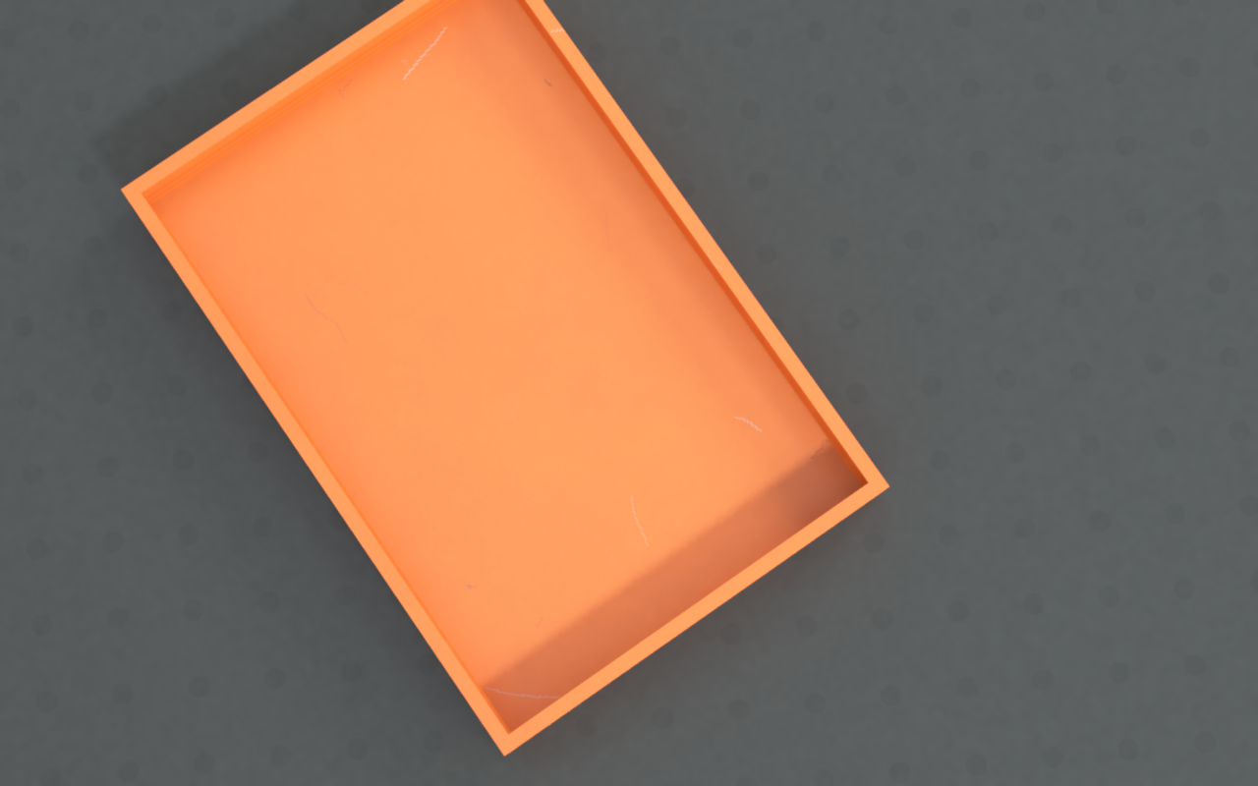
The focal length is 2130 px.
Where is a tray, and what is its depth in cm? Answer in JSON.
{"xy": [504, 349], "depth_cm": 32.7}
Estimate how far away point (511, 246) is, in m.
0.329
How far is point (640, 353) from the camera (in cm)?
32.7
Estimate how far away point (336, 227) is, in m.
0.330
